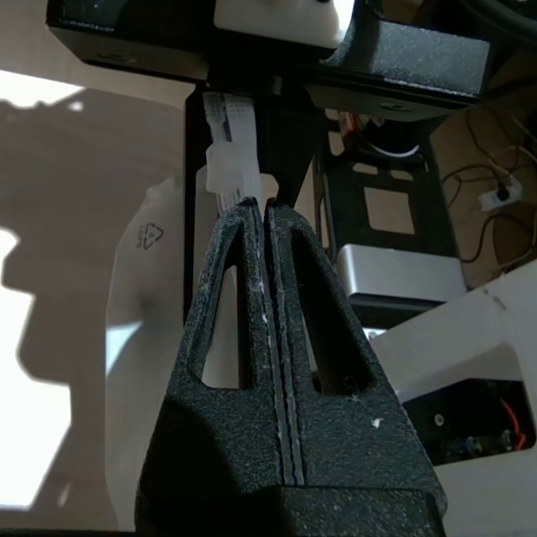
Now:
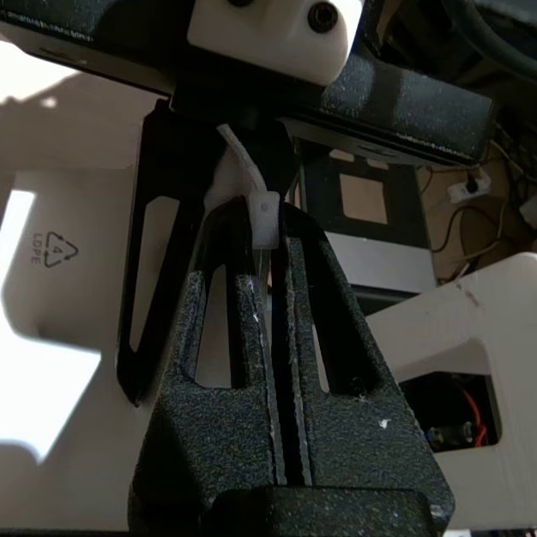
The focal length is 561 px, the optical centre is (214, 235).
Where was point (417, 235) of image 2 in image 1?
[444, 244]
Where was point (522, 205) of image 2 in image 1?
out of view
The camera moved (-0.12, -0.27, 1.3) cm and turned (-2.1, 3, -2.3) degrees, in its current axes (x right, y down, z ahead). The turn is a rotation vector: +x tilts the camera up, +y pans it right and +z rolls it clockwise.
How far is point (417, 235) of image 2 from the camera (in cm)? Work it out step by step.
Same point in image 1: (444, 244)
Lens distortion: small
With the camera's turn undone = (444, 244) rotated by (2.1, -3, 2.3) degrees = (410, 232)
Shift in x = 410 − 417 = -7 px, too small to triangulate
Depth ≈ 59.1 cm
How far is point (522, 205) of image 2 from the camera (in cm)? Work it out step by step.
Same point in image 1: out of view, so can't triangulate
Depth ≈ 175.3 cm
